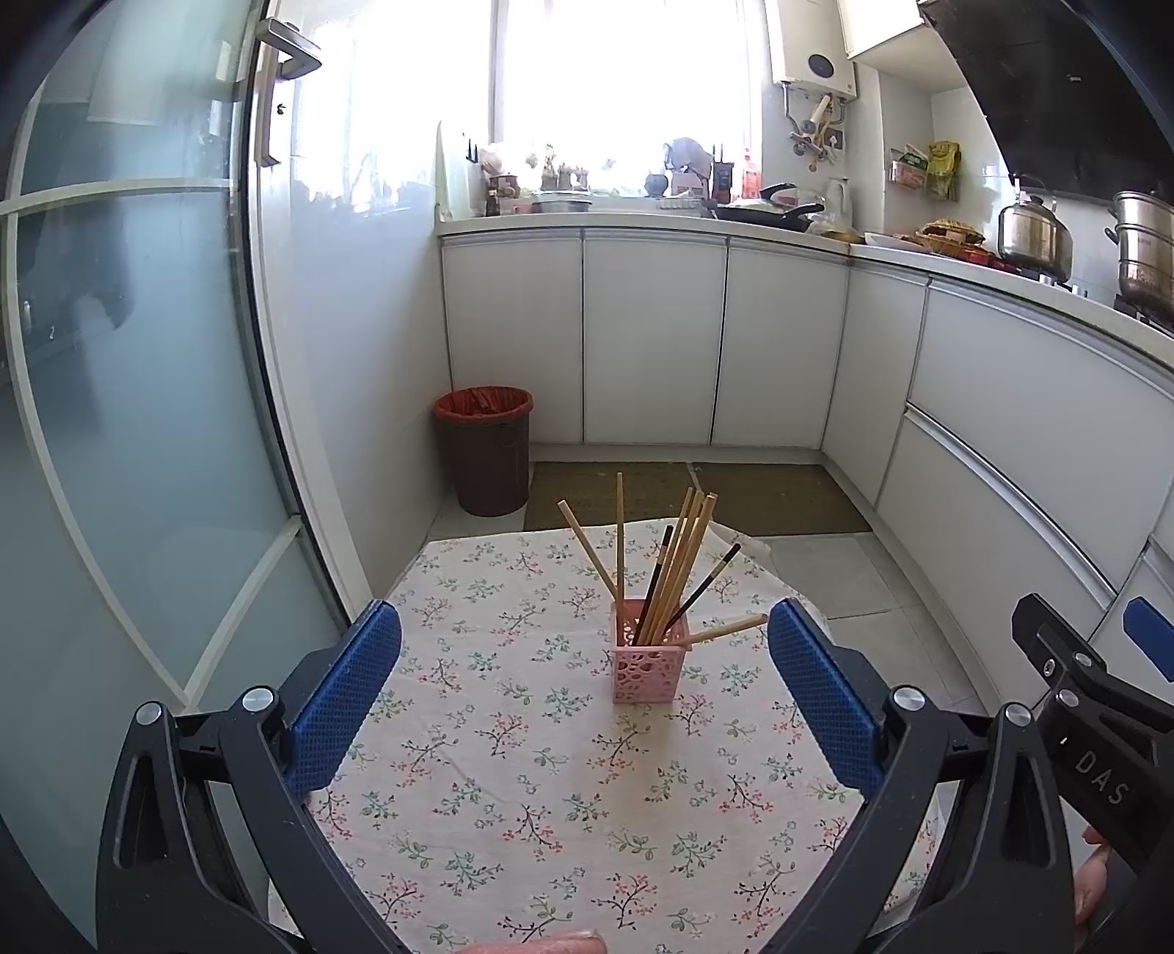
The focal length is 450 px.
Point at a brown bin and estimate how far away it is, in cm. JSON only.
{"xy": [483, 449], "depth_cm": 110.9}
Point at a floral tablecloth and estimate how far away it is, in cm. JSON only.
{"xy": [513, 770], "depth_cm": 37.8}
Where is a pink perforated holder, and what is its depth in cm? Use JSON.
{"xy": [649, 663], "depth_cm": 41.4}
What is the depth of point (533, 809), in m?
0.340
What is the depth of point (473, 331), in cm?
123.7
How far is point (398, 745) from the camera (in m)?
0.390
